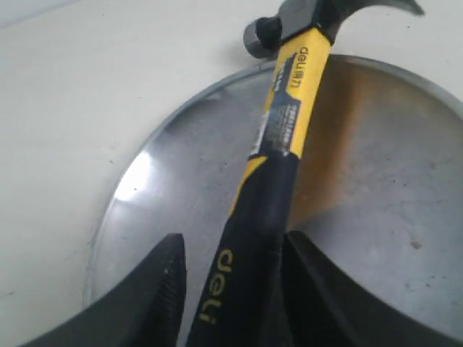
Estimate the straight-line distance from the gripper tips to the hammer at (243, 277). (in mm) About 11 millimeters straight-line.
